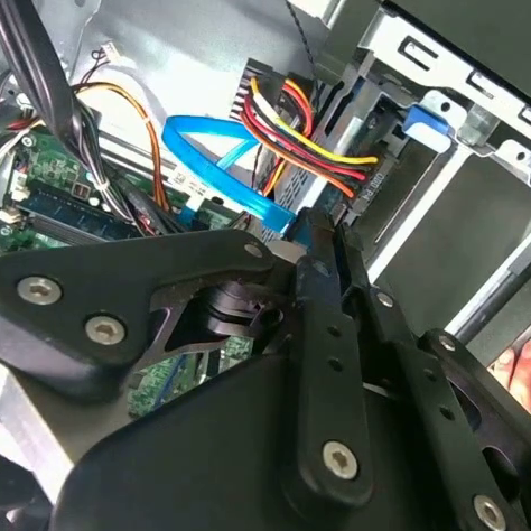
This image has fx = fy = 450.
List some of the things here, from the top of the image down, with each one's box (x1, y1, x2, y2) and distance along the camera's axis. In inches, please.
multicolored power cable: [241, 78, 378, 197], 6.3 in
green circuit board: [12, 131, 188, 212], 11.3 in
green circuit board: [128, 354, 201, 418], 16.0 in

